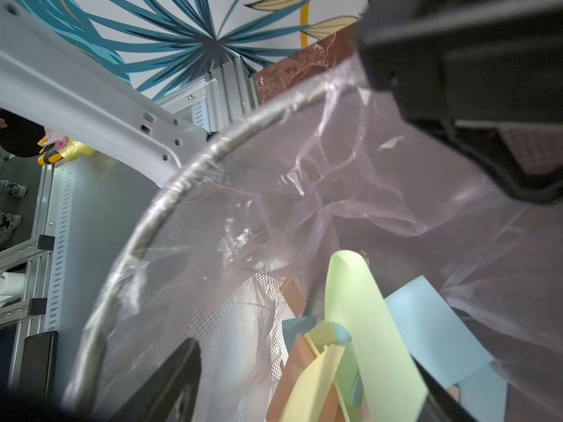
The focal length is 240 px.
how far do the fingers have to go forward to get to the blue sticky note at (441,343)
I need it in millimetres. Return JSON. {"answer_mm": 61}
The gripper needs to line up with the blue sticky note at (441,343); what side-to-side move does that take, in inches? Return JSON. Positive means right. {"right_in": 4.6}
